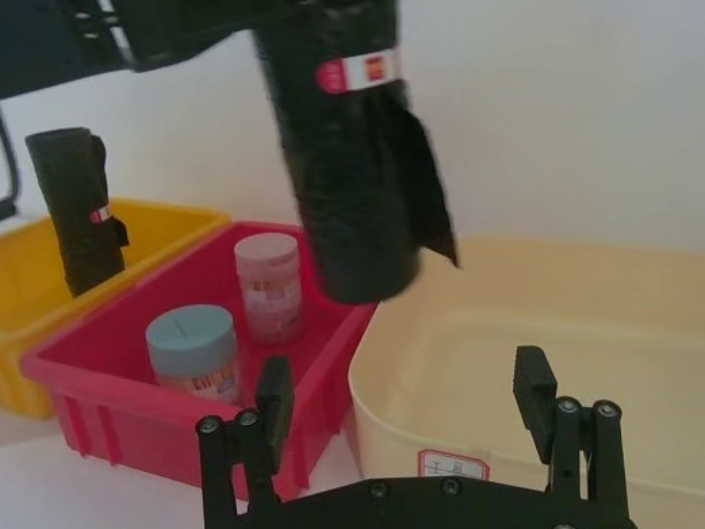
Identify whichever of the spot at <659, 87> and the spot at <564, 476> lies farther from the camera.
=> the spot at <659, 87>
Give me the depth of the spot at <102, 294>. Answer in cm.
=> approximately 39.1 cm
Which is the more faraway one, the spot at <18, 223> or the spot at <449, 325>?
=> the spot at <18, 223>
